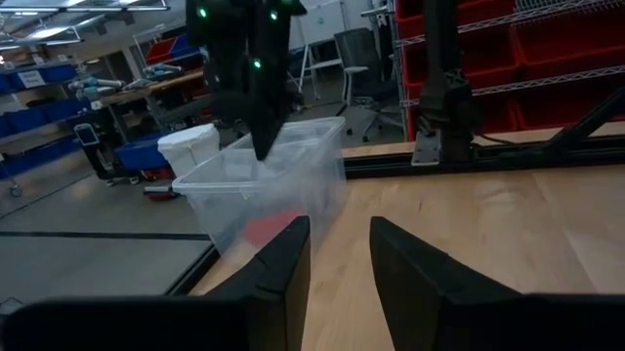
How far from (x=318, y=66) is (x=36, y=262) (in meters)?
4.133

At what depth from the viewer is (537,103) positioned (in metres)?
1.672

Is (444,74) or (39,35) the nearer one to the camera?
(444,74)

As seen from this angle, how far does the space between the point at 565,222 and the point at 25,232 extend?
4.166 meters

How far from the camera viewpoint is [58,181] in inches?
171.61

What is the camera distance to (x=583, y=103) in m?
1.584

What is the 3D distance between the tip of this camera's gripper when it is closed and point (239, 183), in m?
0.285

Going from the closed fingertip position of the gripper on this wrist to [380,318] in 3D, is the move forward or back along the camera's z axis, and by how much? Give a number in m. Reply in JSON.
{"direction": "forward", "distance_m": 0.225}

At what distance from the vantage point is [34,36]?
473.7 cm

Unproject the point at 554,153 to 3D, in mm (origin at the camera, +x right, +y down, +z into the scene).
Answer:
(393, -40, 512)

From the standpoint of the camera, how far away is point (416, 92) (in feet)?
5.873

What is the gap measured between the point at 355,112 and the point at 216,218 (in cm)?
382.6

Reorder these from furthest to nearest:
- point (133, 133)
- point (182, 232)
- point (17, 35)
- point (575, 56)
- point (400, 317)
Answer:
1. point (17, 35)
2. point (133, 133)
3. point (182, 232)
4. point (575, 56)
5. point (400, 317)

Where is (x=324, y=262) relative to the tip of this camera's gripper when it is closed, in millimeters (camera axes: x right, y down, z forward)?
(4, 98, 329)

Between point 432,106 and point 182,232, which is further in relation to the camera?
point 182,232

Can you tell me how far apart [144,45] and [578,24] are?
5.725m

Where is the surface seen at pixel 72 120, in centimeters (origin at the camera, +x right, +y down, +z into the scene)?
(-261.3, -62.6, 337.7)

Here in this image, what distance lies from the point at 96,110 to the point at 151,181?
983 millimetres

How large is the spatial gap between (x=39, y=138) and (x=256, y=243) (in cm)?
527.5

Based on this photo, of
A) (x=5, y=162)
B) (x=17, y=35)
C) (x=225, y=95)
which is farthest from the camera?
(x=17, y=35)

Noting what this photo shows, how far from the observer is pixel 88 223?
9.511 ft

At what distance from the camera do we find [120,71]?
5192 millimetres

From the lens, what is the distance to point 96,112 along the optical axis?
3323 millimetres

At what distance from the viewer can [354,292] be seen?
1.231ft

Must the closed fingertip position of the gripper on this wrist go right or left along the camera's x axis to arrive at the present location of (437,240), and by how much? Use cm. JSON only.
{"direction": "right", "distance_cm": 15.6}

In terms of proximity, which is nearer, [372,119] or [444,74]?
[444,74]

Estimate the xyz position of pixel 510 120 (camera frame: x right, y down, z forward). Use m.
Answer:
(1.074, -0.318, 1.718)
